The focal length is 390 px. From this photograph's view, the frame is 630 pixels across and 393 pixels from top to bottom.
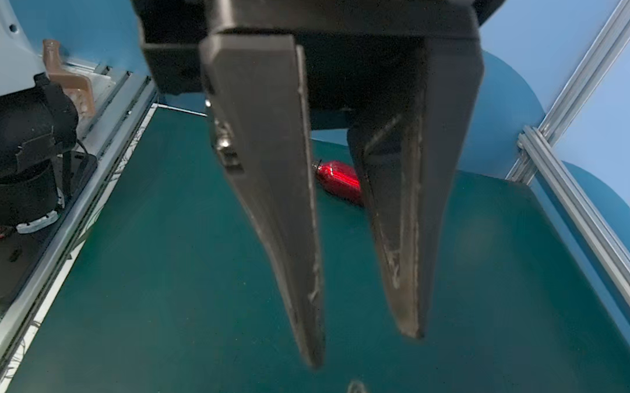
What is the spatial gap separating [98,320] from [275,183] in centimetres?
36.6

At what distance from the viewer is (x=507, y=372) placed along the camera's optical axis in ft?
1.464

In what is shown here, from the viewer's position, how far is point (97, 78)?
0.681 m

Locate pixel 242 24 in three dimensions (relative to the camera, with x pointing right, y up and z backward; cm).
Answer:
(-1.6, 3.6, -9.3)

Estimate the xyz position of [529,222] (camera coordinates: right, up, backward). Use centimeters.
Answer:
(40.7, -4.5, -69.4)

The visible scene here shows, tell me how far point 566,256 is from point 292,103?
72.1 centimetres

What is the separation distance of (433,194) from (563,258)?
67.7 centimetres

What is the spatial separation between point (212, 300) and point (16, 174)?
0.206 m

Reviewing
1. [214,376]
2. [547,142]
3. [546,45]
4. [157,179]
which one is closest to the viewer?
[214,376]

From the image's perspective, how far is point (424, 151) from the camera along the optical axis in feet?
0.342

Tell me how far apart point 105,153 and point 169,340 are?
28.3cm

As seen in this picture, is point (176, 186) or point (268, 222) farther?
point (176, 186)

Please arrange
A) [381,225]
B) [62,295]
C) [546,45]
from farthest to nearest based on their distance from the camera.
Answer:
[546,45], [62,295], [381,225]

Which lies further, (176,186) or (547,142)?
(547,142)

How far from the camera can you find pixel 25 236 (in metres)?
0.431

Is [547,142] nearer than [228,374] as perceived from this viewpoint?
No

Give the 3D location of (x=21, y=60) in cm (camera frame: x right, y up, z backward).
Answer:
(-23.6, 10.3, -35.6)

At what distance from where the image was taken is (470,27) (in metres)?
0.103

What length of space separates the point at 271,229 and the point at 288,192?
0.010 m

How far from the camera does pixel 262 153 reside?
9.8cm

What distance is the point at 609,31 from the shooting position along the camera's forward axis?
62.9cm

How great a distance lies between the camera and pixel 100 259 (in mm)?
440

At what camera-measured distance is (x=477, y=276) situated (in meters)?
0.554
